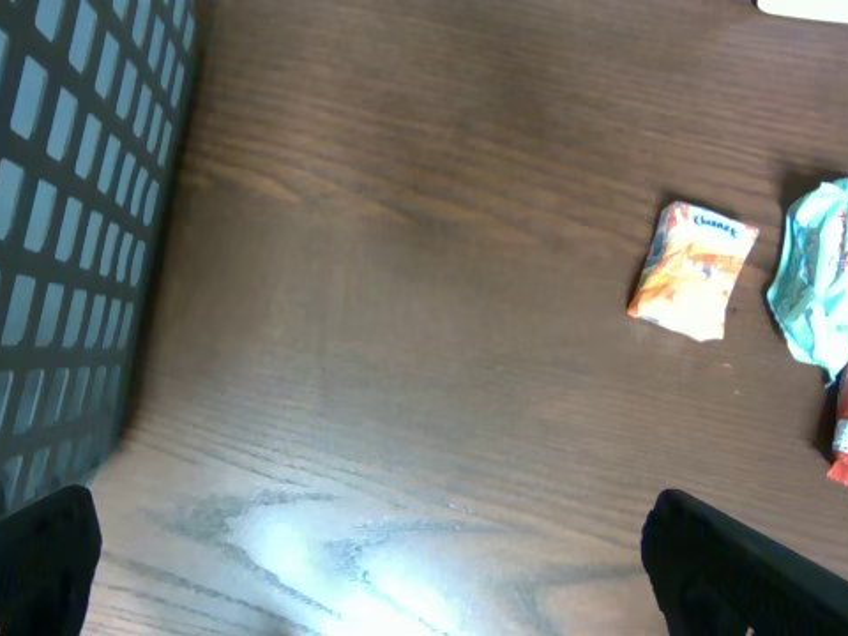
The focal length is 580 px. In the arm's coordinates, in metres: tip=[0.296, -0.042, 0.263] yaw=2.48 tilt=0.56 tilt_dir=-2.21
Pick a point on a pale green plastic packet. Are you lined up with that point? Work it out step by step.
Pale green plastic packet: at (834, 232)
Spot straight below the gripper: (368, 418)
Offset right in the picture ~ 0.274 m
Offset up in the picture ~ 0.113 m
Picture right, in the arm's axes = (cos(yaw), sin(yaw)) = (cos(2.48), sin(2.48)) = (-0.789, 0.614)
Picture up, in the arm's axes = (-sin(yaw), cos(yaw)) = (-0.614, -0.789)
Move = offset right * picture right + offset up * picture up = 0.274 * (-0.789, 0.614) + 0.113 * (-0.614, -0.789) = (-0.286, 0.079) m
Target = tip + move = (0.296, -0.042) + (-0.286, 0.079) = (0.010, 0.037) m
Distance to move = sqrt((-0.286)**2 + 0.079**2) = 0.297 m
Lined up (within 0.02 m)? 0.297 >= 0.02, so no
